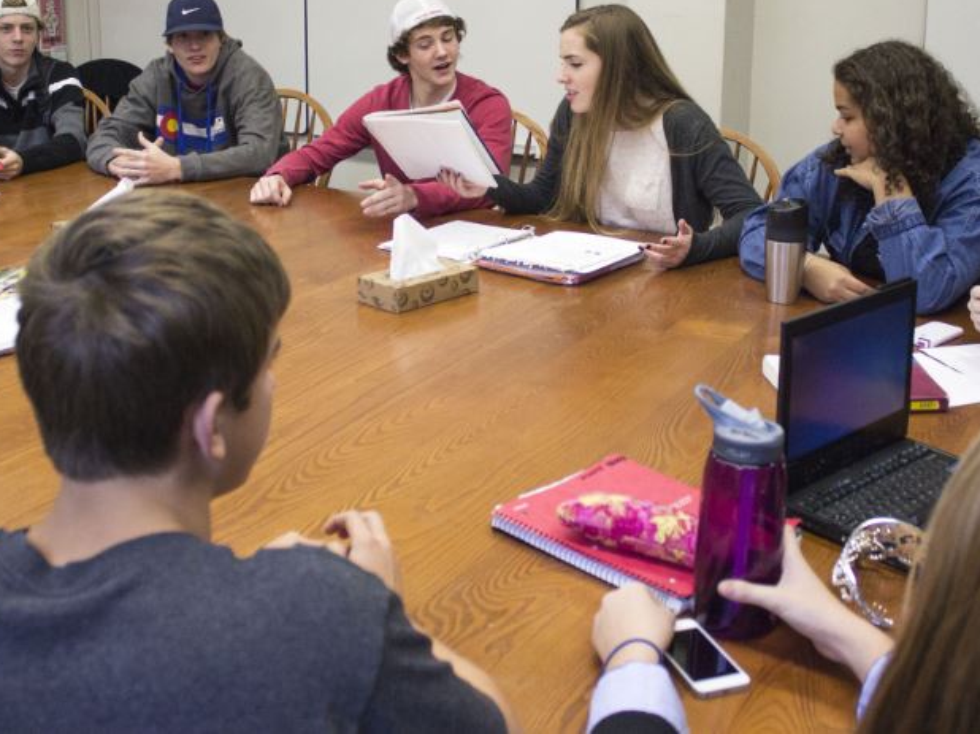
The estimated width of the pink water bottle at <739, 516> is 0.08 metres.
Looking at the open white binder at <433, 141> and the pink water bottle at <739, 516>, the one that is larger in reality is the open white binder.
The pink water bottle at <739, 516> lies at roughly 1.89 metres from the camera.
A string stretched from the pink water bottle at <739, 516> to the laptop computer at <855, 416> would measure 0.38 metres.
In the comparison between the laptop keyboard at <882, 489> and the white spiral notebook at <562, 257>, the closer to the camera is the laptop keyboard.
